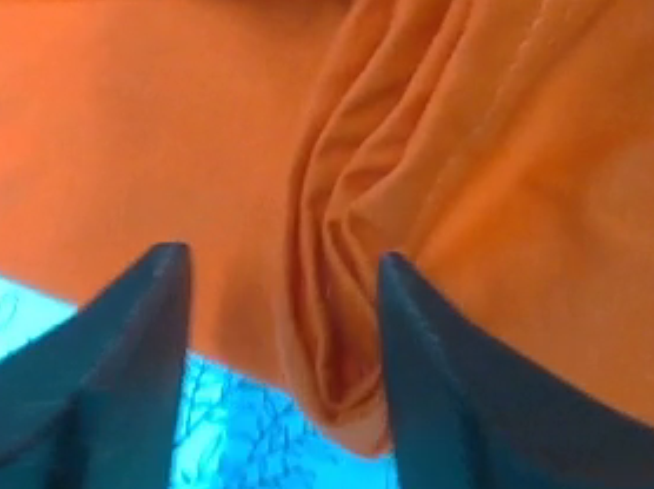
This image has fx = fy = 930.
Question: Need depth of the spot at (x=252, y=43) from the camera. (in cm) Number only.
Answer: 17.1

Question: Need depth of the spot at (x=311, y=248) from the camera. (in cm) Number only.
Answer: 16.1

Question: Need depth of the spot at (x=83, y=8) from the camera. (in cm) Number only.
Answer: 18.0

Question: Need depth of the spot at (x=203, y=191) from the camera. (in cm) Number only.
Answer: 17.6

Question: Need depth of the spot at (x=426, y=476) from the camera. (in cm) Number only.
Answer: 9.6

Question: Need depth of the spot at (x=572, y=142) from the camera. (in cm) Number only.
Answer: 16.1

